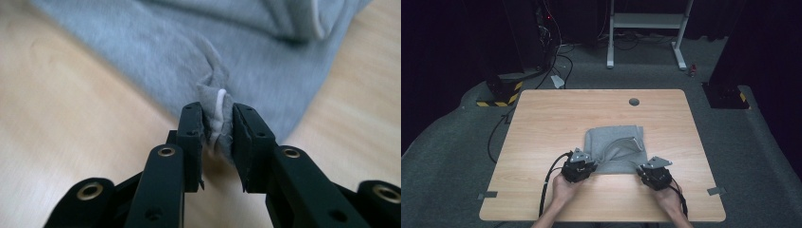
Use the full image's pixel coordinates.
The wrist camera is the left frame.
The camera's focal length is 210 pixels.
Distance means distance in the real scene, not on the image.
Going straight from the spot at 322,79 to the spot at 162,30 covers 120 mm.
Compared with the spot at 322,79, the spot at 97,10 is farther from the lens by 25 mm.
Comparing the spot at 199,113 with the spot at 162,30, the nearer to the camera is the spot at 199,113.
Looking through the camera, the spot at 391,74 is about 154 mm away.
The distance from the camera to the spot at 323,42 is 150 mm.
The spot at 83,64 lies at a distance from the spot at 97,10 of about 53 mm.
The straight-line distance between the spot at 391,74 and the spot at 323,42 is 59 mm.
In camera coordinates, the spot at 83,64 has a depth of 139 mm.
